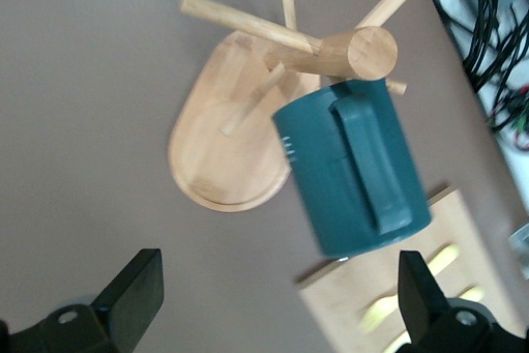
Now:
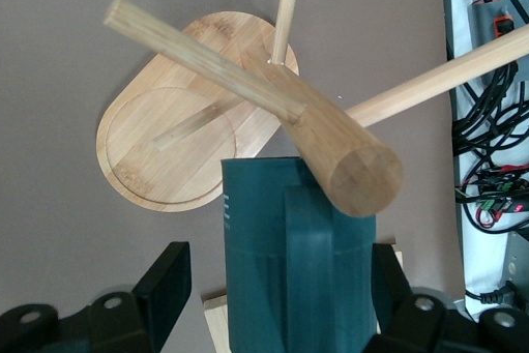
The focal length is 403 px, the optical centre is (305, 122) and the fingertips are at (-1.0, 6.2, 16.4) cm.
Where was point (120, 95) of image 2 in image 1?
[178, 122]
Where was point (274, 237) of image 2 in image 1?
[336, 144]
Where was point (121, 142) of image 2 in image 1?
[190, 161]
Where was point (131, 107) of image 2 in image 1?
[190, 129]
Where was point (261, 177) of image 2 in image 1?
[308, 105]
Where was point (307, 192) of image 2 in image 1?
[347, 97]
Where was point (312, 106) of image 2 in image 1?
[325, 37]
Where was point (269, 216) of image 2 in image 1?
[326, 131]
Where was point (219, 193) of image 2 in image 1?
[283, 178]
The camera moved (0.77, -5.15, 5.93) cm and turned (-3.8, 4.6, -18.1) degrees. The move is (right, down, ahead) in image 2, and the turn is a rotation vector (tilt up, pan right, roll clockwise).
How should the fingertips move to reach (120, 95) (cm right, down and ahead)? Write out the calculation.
In image 1: (178, 122)
Lens distortion: small
Without the rotation = (178, 122) rotated by (3.8, -4.6, 18.1) degrees = (152, 49)
Shift in y = 49 − 95 = -46 px
Pixels from centre = 49 − 122 = -73 px
Depth = (focal length × move down − pixels from centre × move ahead) ÷ shift = (403 × (-5.15) − (-73) × 5.93) ÷ (-46) = (-2075.45 − (-432.89)) ÷ (-46) = -1642.56 ÷ (-46) = 35.7 cm
Right of the camera = (x − centre x) × depth ÷ focal length = (120 − 305) × 35.7 ÷ 403 = -16.4 cm
Down from the camera = (y − centre y) × depth ÷ focal length = (95 − 122) × 35.7 ÷ 403 = -2.4 cm
Offset = (right, down, depth) − fingertips = (-16.4, -2.4, 35.7) − (-1.0, 6.2, 16.4) = (-15.4, -8.6, 19.3) cm
Would the fingertips close on that exact spot? no
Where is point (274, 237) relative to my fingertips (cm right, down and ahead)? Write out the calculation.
In image 1: (336, 144)
Lens distortion: small
Without the rotation = (336, 144) rotated by (3.8, -4.6, 18.1) degrees = (300, 121)
Shift in y = 121 − 237 = -116 px
Pixels from centre = 121 − 122 = -1 px
Depth = (focal length × move down − pixels from centre × move ahead) ÷ shift = (403 × (-5.15) − (-1) × 5.93) ÷ (-116) = (-2075.45 − (-5.93)) ÷ (-116) = -2069.52 ÷ (-116) = 17.8 cm
Right of the camera = (x − centre x) × depth ÷ focal length = (274 − 305) × 17.8 ÷ 403 = -1.4 cm
Down from the camera = (y − centre y) × depth ÷ focal length = (237 − 122) × 17.8 ÷ 403 = 5.1 cm
Offset = (right, down, depth) − fingertips = (-1.4, 5.1, 17.8) − (-1.0, 6.2, 16.4) = (-0.4, -1.1, 1.4) cm
Would the fingertips close on that exact spot? maybe
